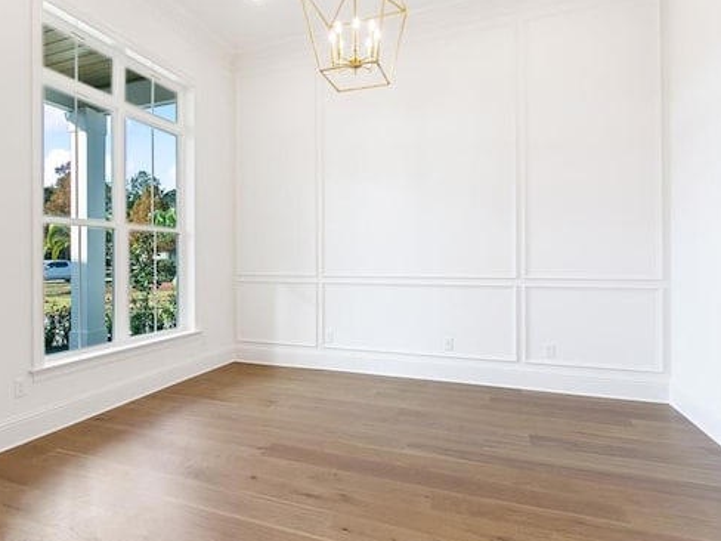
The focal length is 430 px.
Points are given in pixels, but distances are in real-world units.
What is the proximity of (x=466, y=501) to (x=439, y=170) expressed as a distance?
2896 mm

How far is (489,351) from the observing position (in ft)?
13.2

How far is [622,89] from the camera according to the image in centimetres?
365

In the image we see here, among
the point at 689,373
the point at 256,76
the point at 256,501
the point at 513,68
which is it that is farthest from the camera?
the point at 256,76

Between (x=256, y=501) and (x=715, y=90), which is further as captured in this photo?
(x=715, y=90)

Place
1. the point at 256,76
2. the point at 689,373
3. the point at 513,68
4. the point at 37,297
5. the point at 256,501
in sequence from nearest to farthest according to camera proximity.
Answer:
the point at 256,501
the point at 37,297
the point at 689,373
the point at 513,68
the point at 256,76

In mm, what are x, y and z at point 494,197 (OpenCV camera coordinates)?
(1190, -662, 3974)

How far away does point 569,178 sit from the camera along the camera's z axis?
3781 mm

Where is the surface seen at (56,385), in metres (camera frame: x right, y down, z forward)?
(-2.05, 0.77, 2.76)

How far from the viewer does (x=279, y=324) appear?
15.3 feet

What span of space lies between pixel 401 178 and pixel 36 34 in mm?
3033

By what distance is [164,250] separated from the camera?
3925 millimetres

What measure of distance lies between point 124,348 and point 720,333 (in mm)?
4121

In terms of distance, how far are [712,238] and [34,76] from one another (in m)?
4.42

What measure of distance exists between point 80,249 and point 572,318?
400 cm

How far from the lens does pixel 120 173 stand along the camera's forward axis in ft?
10.9

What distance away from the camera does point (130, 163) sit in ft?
11.5

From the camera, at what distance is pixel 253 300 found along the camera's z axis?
4.74 m

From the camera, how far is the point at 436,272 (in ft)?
13.6

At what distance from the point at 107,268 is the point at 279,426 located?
187 cm

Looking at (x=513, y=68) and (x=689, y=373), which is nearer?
(x=689, y=373)

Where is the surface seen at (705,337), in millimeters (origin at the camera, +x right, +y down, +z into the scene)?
(2256, 439, 3034)

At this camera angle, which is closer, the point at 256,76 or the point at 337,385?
the point at 337,385
